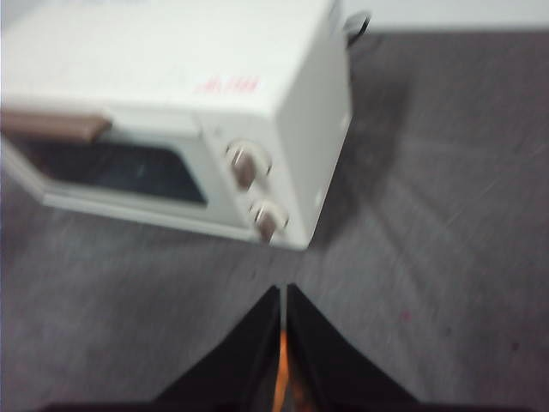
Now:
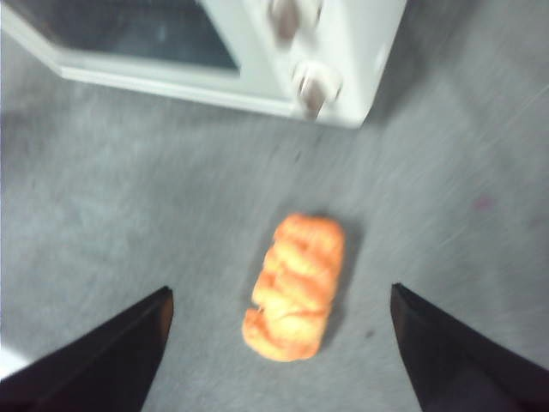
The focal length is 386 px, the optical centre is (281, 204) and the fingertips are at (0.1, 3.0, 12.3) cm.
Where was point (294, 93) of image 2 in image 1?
[251, 223]
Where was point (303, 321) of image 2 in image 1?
out of view
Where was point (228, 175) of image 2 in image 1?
[190, 291]
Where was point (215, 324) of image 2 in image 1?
out of view
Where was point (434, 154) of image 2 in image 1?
[365, 273]
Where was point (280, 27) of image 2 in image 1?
[240, 176]
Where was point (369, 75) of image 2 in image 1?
[310, 210]
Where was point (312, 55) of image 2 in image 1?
[265, 196]
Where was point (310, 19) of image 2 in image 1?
[263, 172]
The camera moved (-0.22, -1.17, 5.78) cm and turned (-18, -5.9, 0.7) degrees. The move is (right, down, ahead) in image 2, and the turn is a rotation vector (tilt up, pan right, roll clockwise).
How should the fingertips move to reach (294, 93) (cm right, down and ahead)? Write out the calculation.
Same point in image 1: (251, 223)
Lens distortion: small
Corrected for the turn = (251, 223) rotated by (18, 5.9, -0.7) degrees = (290, 99)
Shift in y = 99 - 93 = 6 px, too small to triangulate
Estimated depth ≈ 30.8 cm
Right of the camera = (x - centre x) · depth / focal length = (294 - 281) · 30.8 / 386 = 1.0 cm
Down from the camera = (y - centre y) · depth / focal length = (93 - 204) · 30.8 / 386 = -8.9 cm
Offset = (right, down, depth) - fingertips = (1.0, -8.9, 30.8) - (0.1, 3.0, 12.3) = (0.9, -11.9, 18.5) cm
Would closing now pinch that exact spot? no
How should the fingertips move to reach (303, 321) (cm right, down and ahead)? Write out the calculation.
Same point in image 1: out of view, so can't triangulate
Estimated depth ≈ 26.8 cm
Right of the camera = (x - centre x) · depth / focal length = (303 - 281) · 26.8 / 386 = 1.5 cm
Down from the camera = (y - centre y) · depth / focal length = (321 - 204) · 26.8 / 386 = 8.1 cm
Offset = (right, down, depth) - fingertips = (1.5, 8.1, 26.8) - (0.1, 3.0, 12.3) = (1.4, 5.1, 14.5) cm
Would closing now pinch that exact spot? no
